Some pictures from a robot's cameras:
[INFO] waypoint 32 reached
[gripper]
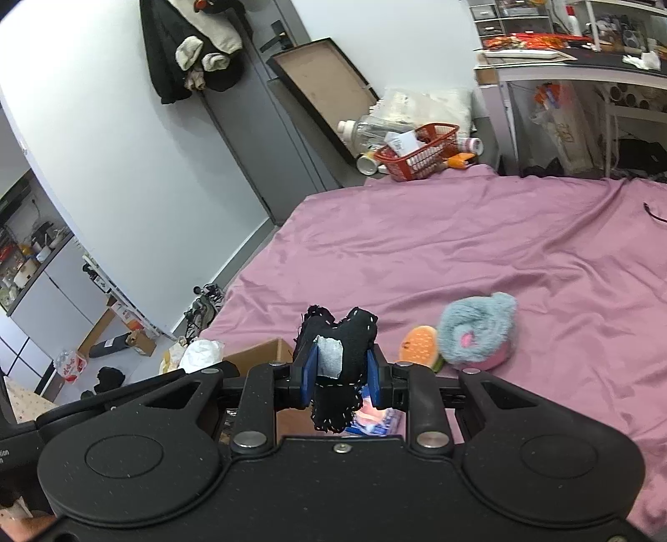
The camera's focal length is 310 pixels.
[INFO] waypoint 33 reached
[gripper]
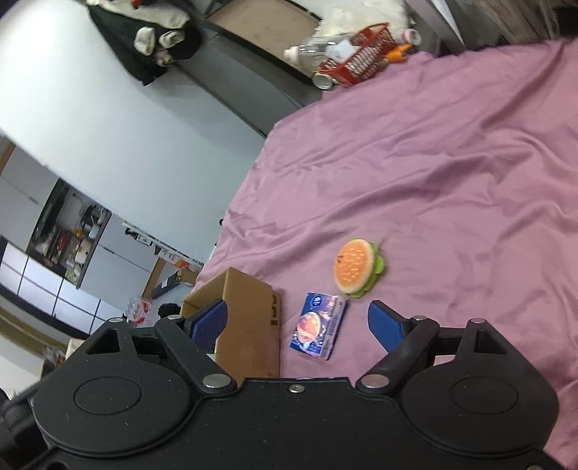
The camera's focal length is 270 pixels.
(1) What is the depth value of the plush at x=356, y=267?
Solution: 27.0 centimeters.
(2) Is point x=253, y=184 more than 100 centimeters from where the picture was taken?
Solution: No.
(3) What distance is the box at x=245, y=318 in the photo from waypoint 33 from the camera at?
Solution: 32.0 centimeters.
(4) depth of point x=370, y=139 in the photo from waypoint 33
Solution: 40.5 centimeters.
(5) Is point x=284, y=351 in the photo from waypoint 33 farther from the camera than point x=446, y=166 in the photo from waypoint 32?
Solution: No.
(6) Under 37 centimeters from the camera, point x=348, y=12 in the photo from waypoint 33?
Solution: No.
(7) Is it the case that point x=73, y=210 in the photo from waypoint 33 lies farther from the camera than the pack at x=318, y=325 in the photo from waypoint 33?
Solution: Yes.
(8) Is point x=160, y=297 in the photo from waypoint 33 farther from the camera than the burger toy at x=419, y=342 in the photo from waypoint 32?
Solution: Yes.
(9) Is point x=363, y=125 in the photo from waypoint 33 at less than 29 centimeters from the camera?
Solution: No.
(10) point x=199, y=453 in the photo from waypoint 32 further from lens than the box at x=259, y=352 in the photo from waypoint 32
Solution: No.
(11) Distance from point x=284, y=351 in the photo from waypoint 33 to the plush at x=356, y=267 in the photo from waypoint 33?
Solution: 15.0 centimeters.
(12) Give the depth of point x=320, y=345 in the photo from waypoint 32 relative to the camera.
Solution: 13.0 centimeters.
